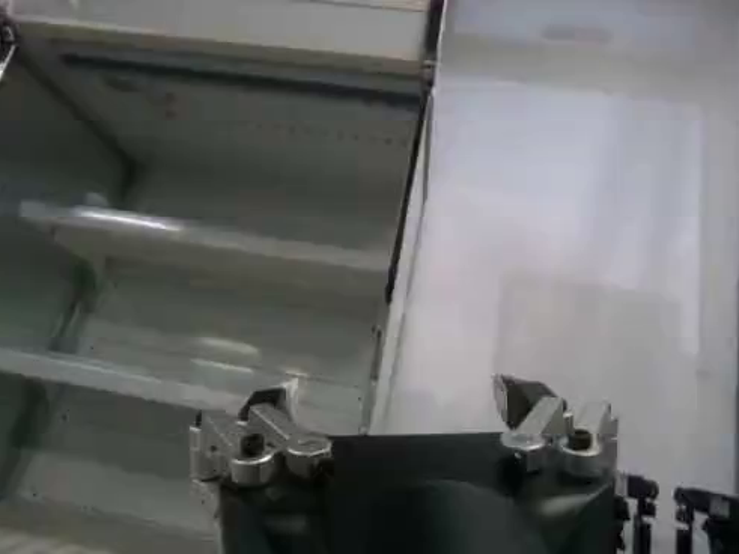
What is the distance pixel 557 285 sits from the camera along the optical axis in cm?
158.7

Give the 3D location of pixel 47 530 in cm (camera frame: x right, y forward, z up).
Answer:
(-72.0, 112.0, -56.6)

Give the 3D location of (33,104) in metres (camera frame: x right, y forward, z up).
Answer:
(-0.801, 1.217, 0.411)

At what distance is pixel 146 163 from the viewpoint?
1.62 meters

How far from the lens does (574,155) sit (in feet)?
5.63

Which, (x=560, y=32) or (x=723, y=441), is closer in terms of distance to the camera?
(x=723, y=441)

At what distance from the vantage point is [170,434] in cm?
133.5

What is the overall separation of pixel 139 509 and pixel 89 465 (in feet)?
0.60

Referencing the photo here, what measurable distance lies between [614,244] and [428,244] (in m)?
0.62

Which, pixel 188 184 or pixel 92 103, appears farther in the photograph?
pixel 188 184

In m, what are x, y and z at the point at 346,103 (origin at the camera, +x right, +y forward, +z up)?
(-0.051, 1.152, 0.398)

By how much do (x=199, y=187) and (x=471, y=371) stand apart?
102.2 centimetres

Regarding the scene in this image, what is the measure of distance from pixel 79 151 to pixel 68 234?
0.28m

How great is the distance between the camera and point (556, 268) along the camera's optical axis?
1603 millimetres

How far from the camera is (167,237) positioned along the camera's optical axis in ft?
3.74

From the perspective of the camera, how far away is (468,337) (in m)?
1.54

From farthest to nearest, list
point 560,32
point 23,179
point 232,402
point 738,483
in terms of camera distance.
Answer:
1. point 560,32
2. point 738,483
3. point 23,179
4. point 232,402

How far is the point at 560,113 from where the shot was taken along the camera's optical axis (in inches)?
69.57

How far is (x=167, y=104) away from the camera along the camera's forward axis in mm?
1331

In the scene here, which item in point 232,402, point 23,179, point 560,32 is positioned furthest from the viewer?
point 560,32

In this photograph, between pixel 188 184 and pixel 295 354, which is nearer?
pixel 295 354

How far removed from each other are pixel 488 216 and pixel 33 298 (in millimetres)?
1340

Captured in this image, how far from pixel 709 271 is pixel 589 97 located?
736 mm
